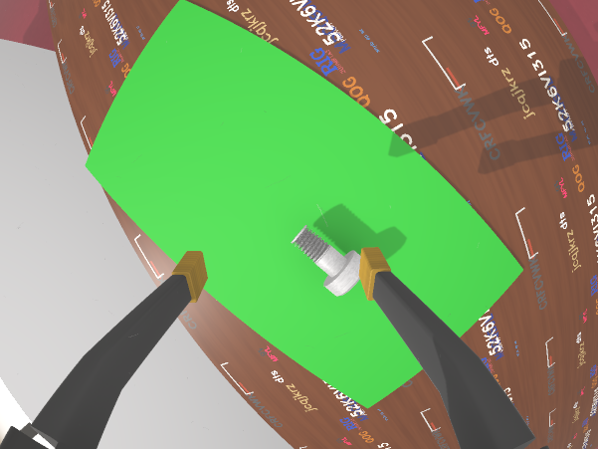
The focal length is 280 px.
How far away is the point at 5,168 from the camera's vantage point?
35.9 cm

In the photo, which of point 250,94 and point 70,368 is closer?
point 250,94

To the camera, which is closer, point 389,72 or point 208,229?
point 389,72

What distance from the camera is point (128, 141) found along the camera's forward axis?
25.7 centimetres

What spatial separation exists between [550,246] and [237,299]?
13.05 inches

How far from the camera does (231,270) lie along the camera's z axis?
0.861 feet

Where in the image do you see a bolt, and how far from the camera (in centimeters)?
(330,262), 21.4 centimeters

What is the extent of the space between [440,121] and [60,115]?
927 millimetres

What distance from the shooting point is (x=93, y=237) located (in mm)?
544

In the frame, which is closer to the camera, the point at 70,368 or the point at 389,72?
the point at 389,72

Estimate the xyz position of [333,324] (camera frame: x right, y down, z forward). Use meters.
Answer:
(0.034, 0.096, 0.255)

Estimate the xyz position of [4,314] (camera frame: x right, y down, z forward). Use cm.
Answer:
(-50.6, 15.0, 26.6)

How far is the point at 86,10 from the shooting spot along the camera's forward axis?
236 millimetres

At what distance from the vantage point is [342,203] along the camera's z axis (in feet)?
0.76

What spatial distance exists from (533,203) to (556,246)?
60 millimetres

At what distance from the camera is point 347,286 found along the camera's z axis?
0.21m

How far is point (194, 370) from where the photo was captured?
0.61 m

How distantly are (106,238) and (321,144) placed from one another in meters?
0.62
